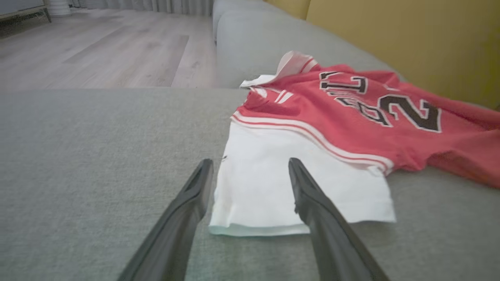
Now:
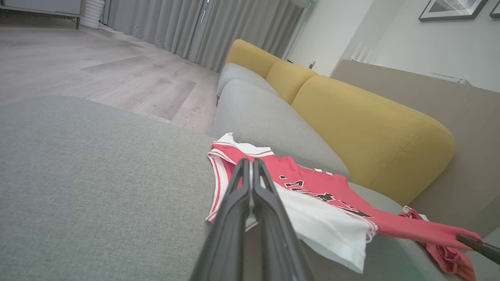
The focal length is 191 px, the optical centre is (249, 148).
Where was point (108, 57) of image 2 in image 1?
[88, 40]
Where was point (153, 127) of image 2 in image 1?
[93, 98]
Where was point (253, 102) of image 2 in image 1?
[253, 27]
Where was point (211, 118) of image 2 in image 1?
[216, 70]
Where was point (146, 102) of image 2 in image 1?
[139, 74]
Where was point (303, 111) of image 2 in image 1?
[323, 22]
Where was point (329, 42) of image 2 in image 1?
out of view
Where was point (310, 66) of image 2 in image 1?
out of view
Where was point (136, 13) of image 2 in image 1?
out of view
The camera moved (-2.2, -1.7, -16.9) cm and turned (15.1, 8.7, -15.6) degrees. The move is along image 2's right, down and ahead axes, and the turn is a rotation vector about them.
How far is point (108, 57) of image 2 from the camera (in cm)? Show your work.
In image 1: (88, 40)
Lens distortion: too large to triangulate
Estimated depth ≈ 172.9 cm
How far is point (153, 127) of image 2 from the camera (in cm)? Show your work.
In image 1: (93, 98)
Lens distortion: small
Without the rotation = (93, 98) rotated by (-15.1, -8.7, 15.6) degrees = (66, 99)
Shift in x = 66 - 153 = -87 px
Pixels from centre = 66 - 249 = -183 px
Depth = (focal length * move right - pixels from centre * move ahead) / shift = (191 * (-2.2) - (-183) * (-16.9)) / (-87) = (-420.2 - 3092.7) / (-87) = -3512.9 / (-87) = 40.4 cm
